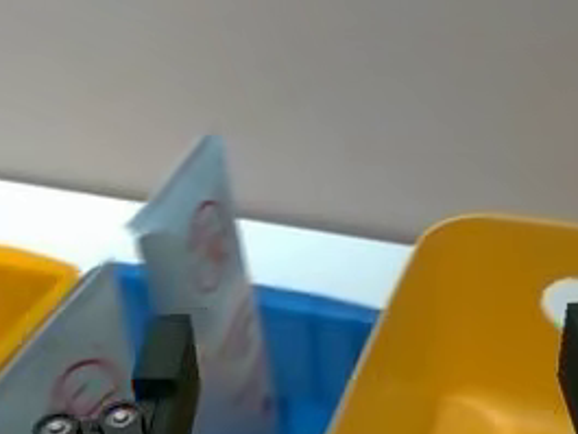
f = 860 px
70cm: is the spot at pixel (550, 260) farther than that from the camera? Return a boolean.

false

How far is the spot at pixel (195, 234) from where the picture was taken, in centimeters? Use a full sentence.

From the lens, the spot at pixel (195, 234) is about 32.7cm away.

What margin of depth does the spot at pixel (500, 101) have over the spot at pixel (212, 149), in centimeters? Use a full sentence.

The depth gap between the spot at pixel (212, 149) and the farther spot at pixel (500, 101) is 16.9cm.

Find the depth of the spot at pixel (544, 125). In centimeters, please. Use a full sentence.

The spot at pixel (544, 125) has a depth from the camera of 51.8cm.

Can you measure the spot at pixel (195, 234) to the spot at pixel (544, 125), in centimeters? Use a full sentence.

From the spot at pixel (195, 234) to the spot at pixel (544, 125) it is 27.8cm.

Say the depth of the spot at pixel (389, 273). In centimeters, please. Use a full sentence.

The camera sees the spot at pixel (389, 273) at a depth of 55.7cm.

